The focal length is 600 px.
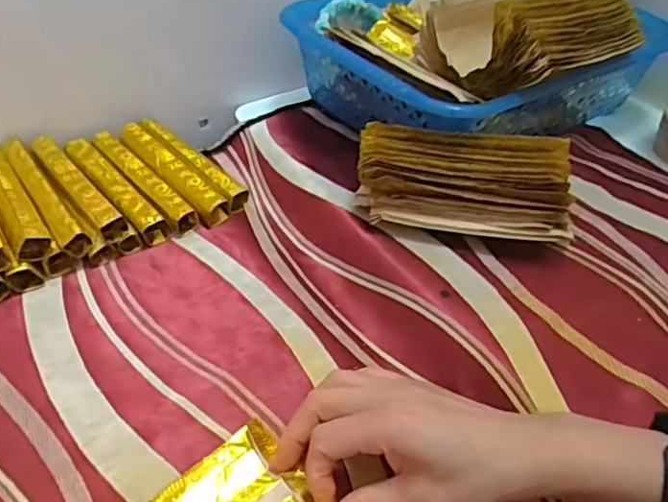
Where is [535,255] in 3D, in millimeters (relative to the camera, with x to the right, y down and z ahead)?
(152, 4, 449)

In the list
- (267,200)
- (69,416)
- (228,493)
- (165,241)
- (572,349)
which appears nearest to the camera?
(228,493)

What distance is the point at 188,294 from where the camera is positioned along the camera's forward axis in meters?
0.426

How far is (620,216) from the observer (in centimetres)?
49.1

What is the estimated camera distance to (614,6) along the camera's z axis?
48.2cm

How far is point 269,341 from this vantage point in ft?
1.287

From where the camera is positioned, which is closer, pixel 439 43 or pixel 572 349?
pixel 572 349

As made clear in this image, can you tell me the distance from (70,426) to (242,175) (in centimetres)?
27.1

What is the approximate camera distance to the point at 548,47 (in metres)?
0.429

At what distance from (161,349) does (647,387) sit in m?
0.304

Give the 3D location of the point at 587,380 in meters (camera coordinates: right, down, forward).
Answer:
(0.157, 0.081, 0.365)

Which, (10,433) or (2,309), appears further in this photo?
(2,309)

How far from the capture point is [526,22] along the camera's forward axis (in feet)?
1.431

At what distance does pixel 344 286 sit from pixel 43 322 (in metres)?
0.207

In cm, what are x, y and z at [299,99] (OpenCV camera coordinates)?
(-3.4, -14.8, 59.7)

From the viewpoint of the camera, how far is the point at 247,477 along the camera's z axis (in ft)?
1.051

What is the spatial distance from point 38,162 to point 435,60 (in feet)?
1.046

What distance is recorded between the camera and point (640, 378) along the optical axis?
36.1 cm

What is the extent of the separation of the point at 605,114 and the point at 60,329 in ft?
1.758

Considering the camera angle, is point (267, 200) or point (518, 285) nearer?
point (518, 285)

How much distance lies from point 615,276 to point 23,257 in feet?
1.379

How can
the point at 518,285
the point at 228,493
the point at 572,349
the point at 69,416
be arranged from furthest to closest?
1. the point at 518,285
2. the point at 572,349
3. the point at 69,416
4. the point at 228,493

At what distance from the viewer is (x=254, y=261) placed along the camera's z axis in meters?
0.452
